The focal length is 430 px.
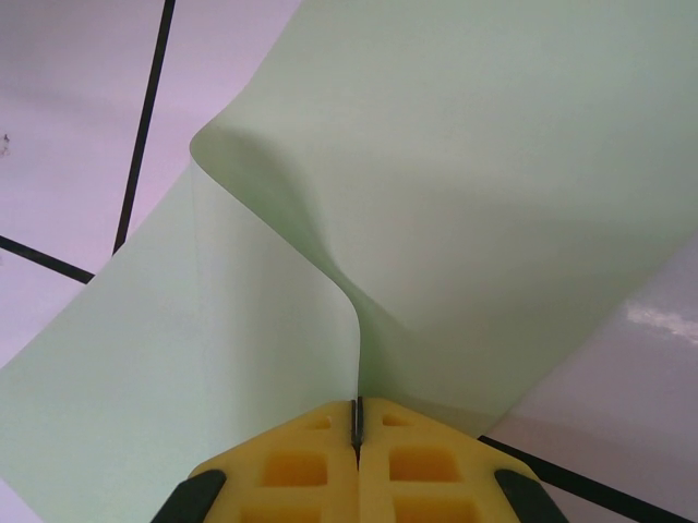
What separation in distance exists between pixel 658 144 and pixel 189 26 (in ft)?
0.374

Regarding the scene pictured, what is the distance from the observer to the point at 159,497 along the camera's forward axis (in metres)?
0.119

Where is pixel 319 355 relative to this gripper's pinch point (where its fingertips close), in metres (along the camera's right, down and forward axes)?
(-0.009, -0.014, 0.006)

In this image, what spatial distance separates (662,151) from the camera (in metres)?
0.075

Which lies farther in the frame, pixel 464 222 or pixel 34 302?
pixel 34 302

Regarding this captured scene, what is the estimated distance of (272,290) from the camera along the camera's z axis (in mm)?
104

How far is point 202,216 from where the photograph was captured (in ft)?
0.372

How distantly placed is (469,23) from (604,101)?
0.102 feet

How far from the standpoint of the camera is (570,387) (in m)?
0.081

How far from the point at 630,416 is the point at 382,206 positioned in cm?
6.2

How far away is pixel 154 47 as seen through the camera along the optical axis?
0.393ft

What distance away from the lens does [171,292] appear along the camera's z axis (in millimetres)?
117

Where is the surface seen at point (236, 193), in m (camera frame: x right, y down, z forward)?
(-0.029, -0.019, 0.109)

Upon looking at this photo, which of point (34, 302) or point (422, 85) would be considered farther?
point (34, 302)

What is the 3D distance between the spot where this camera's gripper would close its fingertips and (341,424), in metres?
0.017

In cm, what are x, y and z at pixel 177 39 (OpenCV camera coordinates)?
(-4.7, -6.2, 11.7)

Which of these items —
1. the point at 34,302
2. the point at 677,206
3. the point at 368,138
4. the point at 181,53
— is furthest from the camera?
the point at 34,302

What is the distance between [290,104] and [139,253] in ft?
0.199

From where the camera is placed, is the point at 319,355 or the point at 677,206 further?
the point at 319,355

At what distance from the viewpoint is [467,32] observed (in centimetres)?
8.8

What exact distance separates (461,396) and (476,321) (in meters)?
0.016

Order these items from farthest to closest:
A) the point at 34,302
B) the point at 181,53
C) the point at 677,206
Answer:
the point at 34,302, the point at 181,53, the point at 677,206

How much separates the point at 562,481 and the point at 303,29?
0.112 meters

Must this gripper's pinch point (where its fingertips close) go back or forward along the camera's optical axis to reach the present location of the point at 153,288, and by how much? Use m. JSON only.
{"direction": "forward", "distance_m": 0.027}

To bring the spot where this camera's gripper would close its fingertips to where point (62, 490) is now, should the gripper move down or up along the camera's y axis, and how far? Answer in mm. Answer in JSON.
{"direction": "down", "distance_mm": 36}

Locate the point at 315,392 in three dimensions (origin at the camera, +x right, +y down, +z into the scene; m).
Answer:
(-0.008, 0.029, 0.100)

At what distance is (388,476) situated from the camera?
2.42 inches
